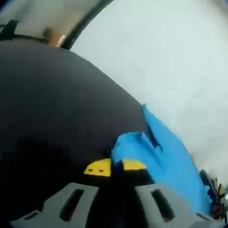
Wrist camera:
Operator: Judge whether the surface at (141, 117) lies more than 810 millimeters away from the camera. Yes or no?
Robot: no
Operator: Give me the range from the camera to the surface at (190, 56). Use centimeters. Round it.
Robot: 46 centimeters
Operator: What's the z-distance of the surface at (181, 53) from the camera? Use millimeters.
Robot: 470 millimeters
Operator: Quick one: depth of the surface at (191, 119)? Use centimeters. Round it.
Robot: 62 centimeters
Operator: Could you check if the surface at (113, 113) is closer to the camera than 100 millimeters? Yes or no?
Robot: no
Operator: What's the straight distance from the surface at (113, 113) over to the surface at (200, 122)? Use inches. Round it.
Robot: 32 inches
